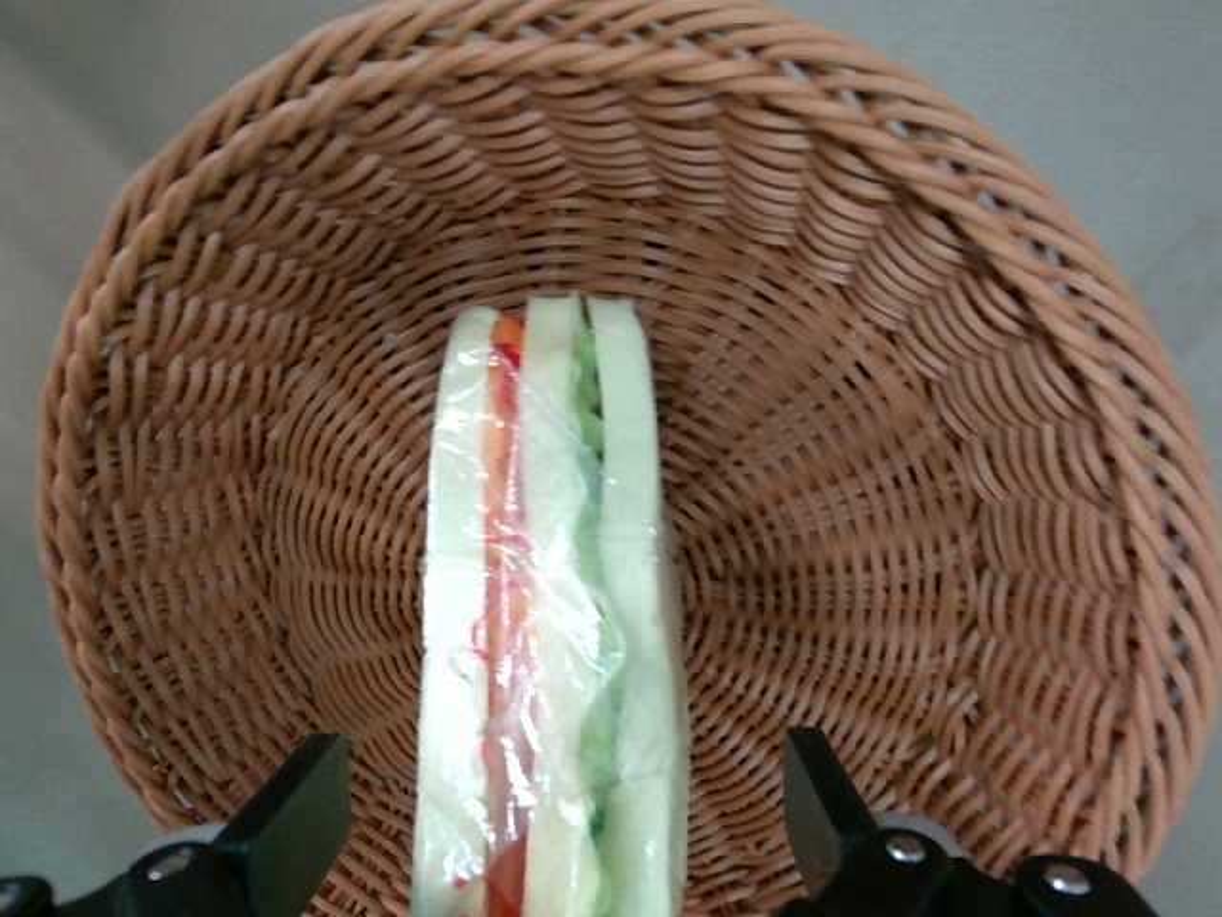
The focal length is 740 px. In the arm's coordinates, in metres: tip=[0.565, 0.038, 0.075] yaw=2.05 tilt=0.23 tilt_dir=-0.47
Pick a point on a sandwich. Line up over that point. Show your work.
Sandwich: at (548, 631)
Spot straight below the gripper: (561, 706)
Gap right in the image ≈ 0.002 m
Gap up in the image ≈ 0.027 m
Image right, in the arm's axes = (cos(yaw), sin(yaw)) = (cos(2.05), sin(2.05)) = (-0.461, 0.887)
Image up, in the arm's axes = (-sin(yaw), cos(yaw)) = (-0.887, -0.461)
Move = gap right × image right + gap up × image up = 0.002 × (-0.461, 0.887) + 0.027 × (-0.887, -0.461) = (-0.025, -0.011) m
Target = tip + move = (0.565, 0.038) + (-0.025, -0.011) = (0.540, 0.027) m
Distance to move = √((-0.025)² + (-0.011)²) = 0.027 m
Lined up before the move (within 0.02 m)? 0.027 ≥ 0.02, so no
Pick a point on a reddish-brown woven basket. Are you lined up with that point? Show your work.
Reddish-brown woven basket: at (919, 440)
Spot straight below the gripper: (561, 706)
Gap right in the image ≈ 0.083 m
Gap up in the image ≈ 0.047 m
Image right, in the arm's axes = (cos(yaw), sin(yaw)) = (cos(2.05), sin(2.05)) = (-0.461, 0.887)
Image up, in the arm's axes = (-sin(yaw), cos(yaw)) = (-0.887, -0.461)
Move = gap right × image right + gap up × image up = 0.083 × (-0.461, 0.887) + 0.047 × (-0.887, -0.461) = (-0.080, 0.052) m
Target = tip + move = (0.565, 0.038) + (-0.080, 0.052) = (0.485, 0.090) m
Distance to move = √((-0.080)² + 0.052²) = 0.095 m
Lined up (within 0.02 m)? 0.095 ≥ 0.02, so no
